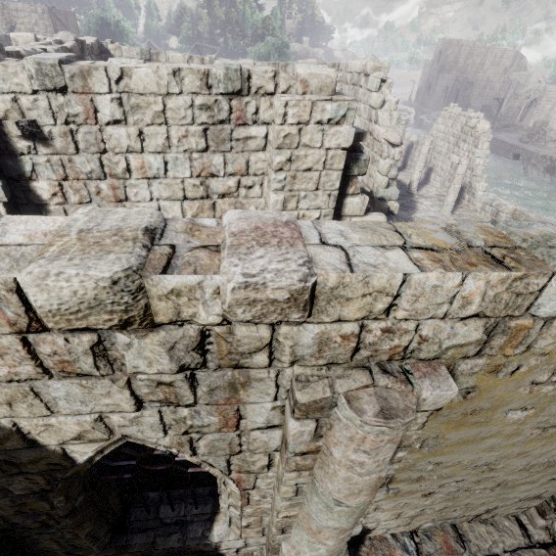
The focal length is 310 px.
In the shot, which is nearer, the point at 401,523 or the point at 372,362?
the point at 372,362

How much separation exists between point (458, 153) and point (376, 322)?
2270 cm

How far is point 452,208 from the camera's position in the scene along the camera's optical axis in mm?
18059

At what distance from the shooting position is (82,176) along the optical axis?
206 inches

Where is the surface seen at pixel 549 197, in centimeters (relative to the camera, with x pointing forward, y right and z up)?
(3293, 2816, 833)

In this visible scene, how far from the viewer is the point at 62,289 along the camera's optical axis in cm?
174

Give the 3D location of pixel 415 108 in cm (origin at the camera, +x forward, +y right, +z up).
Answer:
(7694, 3309, 4076)

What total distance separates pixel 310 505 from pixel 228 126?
212 inches

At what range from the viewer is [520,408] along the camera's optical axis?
341 cm

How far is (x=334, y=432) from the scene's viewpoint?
258 centimetres

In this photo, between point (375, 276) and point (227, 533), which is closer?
point (375, 276)

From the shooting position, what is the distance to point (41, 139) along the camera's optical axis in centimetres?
483

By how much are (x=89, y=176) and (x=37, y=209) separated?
1170mm

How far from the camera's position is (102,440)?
109 inches

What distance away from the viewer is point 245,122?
518 centimetres

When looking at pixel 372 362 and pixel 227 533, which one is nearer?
pixel 372 362

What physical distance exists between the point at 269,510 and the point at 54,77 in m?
6.71

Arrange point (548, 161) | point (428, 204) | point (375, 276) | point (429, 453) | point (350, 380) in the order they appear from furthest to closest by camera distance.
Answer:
point (548, 161), point (428, 204), point (429, 453), point (350, 380), point (375, 276)

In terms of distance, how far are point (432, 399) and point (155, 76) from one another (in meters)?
5.34

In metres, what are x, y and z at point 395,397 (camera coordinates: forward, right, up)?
(2.39, 0.91, -0.93)

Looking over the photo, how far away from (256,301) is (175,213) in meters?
4.51

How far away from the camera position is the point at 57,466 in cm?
294

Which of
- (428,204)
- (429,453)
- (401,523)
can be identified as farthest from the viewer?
(428,204)
